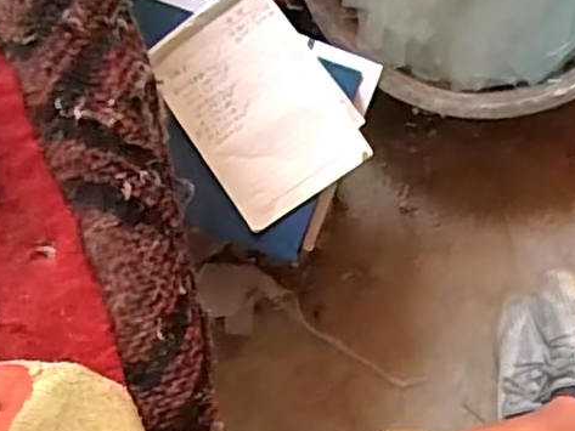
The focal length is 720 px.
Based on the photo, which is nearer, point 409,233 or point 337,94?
point 337,94

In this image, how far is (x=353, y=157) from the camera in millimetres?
885

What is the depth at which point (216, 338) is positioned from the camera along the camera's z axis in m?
1.26

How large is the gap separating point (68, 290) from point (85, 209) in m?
0.05

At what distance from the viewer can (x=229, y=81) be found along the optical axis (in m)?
0.89

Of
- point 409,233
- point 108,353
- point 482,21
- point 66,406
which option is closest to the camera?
point 66,406

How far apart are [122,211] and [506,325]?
0.89 meters

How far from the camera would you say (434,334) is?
1.22 m

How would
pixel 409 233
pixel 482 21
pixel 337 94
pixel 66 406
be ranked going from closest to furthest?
pixel 66 406 → pixel 337 94 → pixel 482 21 → pixel 409 233

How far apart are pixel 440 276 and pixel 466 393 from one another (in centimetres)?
20.9

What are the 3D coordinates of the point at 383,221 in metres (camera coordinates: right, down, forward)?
(0.163, 0.011, 1.214)

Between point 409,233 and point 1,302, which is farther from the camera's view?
point 409,233

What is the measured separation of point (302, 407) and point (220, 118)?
596 mm

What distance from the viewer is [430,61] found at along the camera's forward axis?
3.569 feet

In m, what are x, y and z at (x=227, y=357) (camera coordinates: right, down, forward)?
(-0.106, 0.253, 1.276)

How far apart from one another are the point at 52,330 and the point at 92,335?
0.02 metres

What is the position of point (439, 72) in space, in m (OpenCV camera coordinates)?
(0.231, -0.217, 1.089)

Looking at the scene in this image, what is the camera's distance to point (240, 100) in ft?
2.93

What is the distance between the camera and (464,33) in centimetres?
106.3

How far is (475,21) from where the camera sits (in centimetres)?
105.5

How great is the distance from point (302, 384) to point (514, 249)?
435 millimetres

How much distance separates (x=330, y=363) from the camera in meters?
1.24

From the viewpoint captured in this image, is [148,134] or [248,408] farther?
[248,408]
